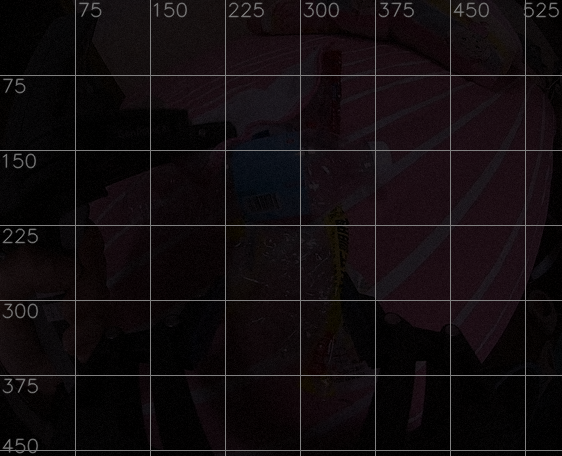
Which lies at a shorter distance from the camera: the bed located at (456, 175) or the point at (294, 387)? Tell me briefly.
The point at (294, 387).
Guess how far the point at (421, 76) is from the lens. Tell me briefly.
Looks like 26.5 cm.
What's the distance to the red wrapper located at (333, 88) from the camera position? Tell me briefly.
About 15.5 cm from the camera.
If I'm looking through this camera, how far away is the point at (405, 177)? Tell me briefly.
Depth: 15.8 cm.
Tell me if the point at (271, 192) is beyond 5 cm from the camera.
yes
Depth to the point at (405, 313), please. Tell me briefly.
I'd estimate 11.2 cm.
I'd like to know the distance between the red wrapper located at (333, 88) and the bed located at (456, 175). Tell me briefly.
Close to 13.7 cm.
